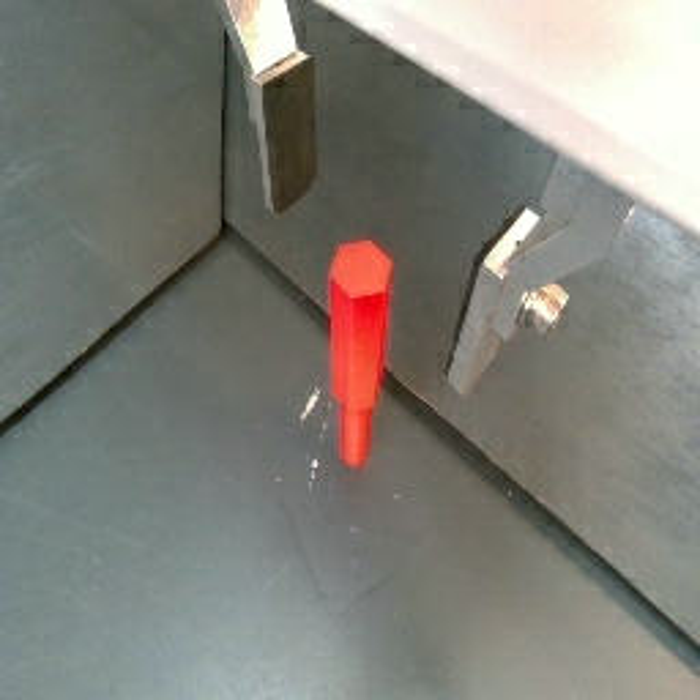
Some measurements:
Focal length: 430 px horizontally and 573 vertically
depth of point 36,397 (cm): 24.3
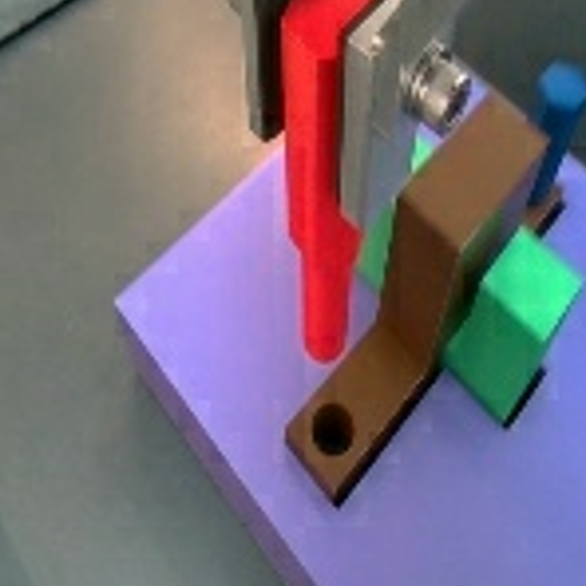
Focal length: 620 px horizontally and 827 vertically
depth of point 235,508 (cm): 31.2
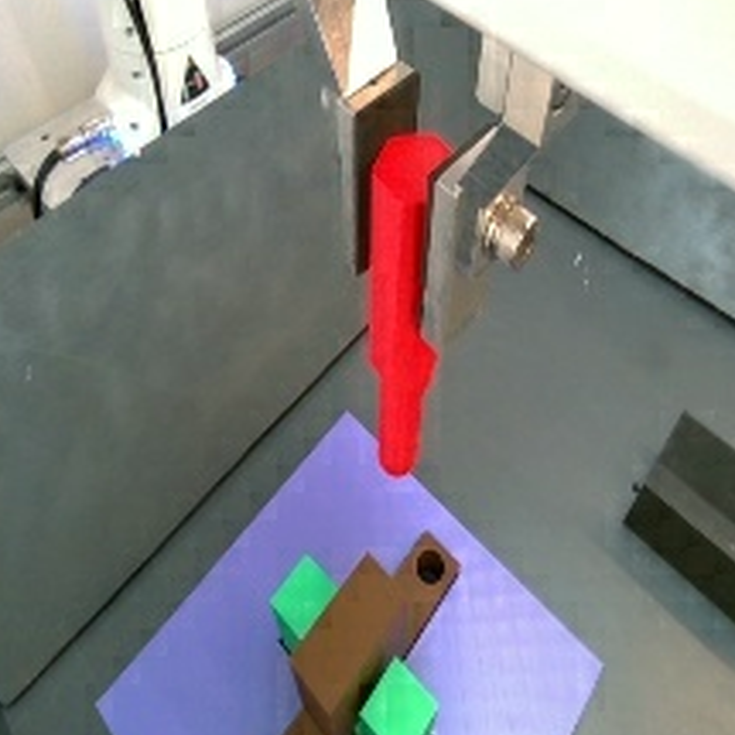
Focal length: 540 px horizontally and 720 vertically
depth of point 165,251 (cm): 44.5
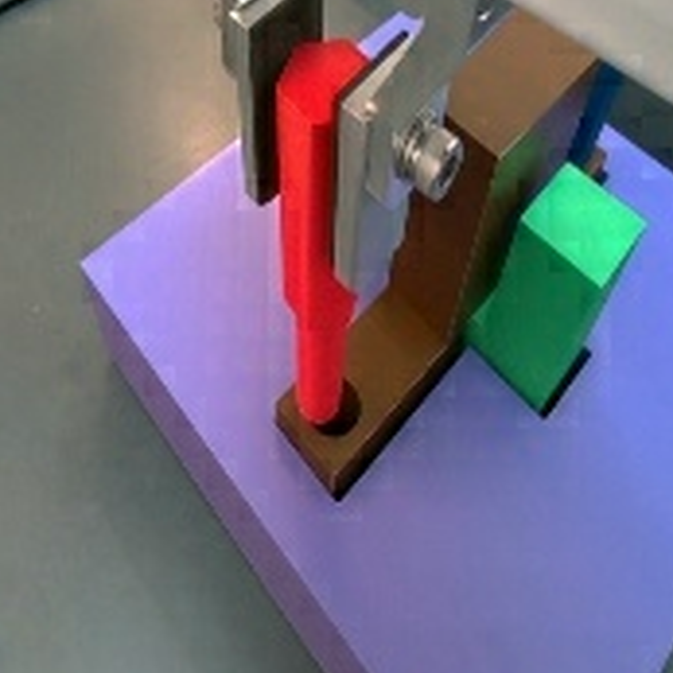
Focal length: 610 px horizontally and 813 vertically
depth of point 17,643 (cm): 23.1
